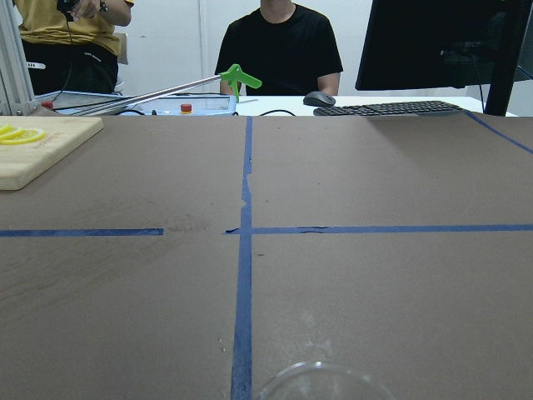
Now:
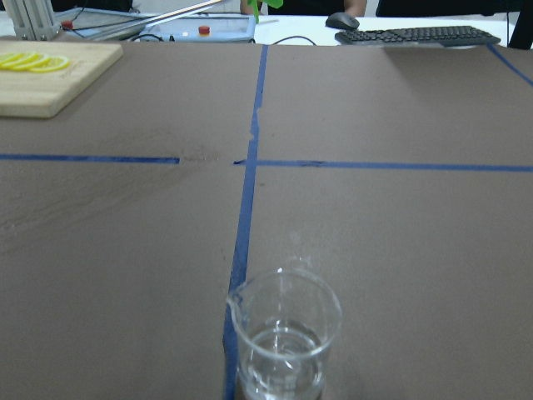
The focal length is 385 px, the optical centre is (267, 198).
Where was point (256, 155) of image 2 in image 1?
[251, 222]
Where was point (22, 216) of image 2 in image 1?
out of view
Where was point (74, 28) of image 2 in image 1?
[54, 108]
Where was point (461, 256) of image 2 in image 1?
[507, 330]
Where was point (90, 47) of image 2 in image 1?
[68, 121]
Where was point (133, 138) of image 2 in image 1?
[110, 209]
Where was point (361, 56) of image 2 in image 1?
[346, 124]
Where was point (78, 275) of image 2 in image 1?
[30, 382]
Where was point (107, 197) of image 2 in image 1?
[75, 276]
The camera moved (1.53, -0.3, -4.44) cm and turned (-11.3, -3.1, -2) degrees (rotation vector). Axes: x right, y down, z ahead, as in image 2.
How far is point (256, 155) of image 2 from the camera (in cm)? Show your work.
In image 1: (251, 222)
Lens distortion: small
Corrected for the turn = (251, 222) rotated by (11.3, 3.1, 2) degrees = (272, 146)
Shift in x = 272 - 256 = 16 px
Pixels from centre = 272 - 267 = 5 px
Depth = (focal length × move right - pixels from centre × move ahead) / shift = (385 × 1.53 - 5 × (-4.44)) / 16 = (589.05 - (-22.2)) / 16 = 611.25 / 16 = 38.2 cm
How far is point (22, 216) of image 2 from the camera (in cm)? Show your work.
In image 1: out of view, so can't triangulate
Depth ≈ 31.0 cm
